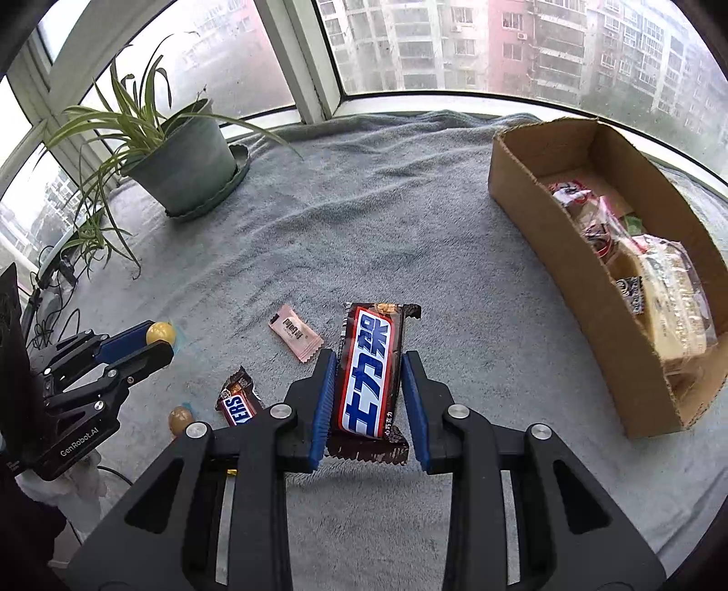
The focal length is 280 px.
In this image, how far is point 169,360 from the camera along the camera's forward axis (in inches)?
6.16

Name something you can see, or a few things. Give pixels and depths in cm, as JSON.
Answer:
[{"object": "cardboard box", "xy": [568, 272], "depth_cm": 15.1}]

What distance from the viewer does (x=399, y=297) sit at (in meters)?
0.20

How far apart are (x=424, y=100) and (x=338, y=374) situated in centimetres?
35.4

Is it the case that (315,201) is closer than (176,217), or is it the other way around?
(315,201)

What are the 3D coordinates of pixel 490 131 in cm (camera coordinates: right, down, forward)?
(14.4, -18.0, 26.3)

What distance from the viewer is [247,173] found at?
1.073ft

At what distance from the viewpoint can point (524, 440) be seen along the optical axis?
0.06 meters

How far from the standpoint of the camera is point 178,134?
0.22m

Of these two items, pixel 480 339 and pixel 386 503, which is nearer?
pixel 386 503

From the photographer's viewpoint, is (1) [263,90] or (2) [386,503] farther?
(1) [263,90]

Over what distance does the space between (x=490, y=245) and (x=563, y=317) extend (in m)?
0.08

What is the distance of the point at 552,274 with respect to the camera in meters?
0.18

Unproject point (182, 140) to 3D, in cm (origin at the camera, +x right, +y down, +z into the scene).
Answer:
(-19.9, -16.0, 22.6)

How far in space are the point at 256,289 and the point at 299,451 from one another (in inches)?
7.24

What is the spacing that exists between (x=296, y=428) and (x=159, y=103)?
25.16 inches

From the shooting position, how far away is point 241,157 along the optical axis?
346 millimetres

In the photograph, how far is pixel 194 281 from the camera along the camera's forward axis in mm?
252
